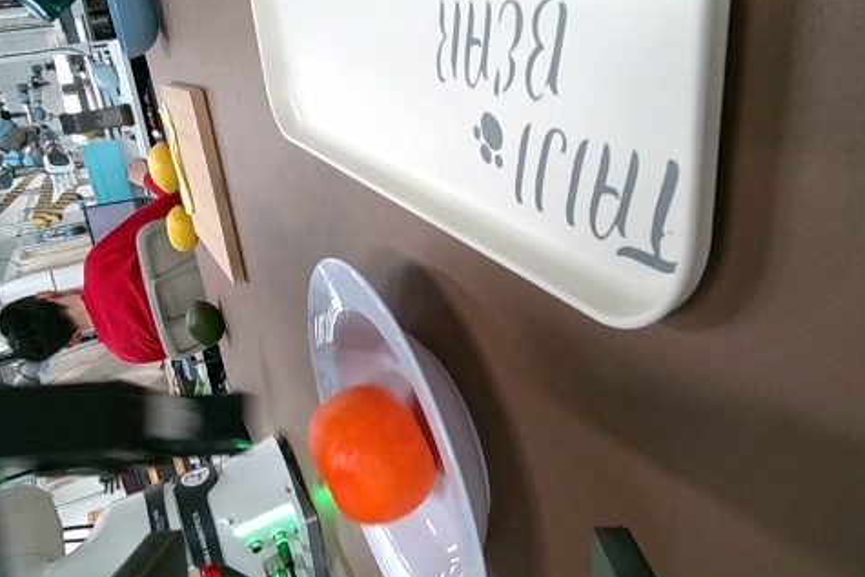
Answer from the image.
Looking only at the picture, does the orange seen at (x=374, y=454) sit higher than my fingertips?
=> yes
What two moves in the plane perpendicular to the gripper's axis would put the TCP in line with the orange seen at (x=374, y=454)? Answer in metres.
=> left: 0.019; down: 0.046
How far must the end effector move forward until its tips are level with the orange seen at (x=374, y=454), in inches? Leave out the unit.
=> 7.1
